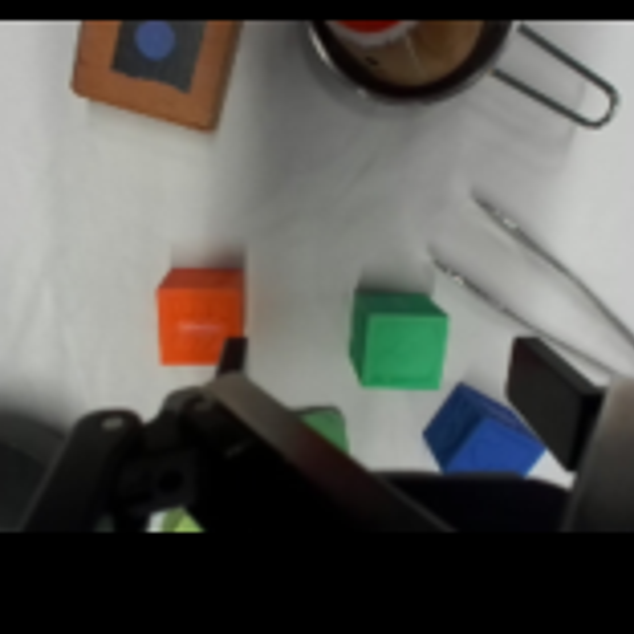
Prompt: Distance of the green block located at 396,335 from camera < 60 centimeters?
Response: Yes.

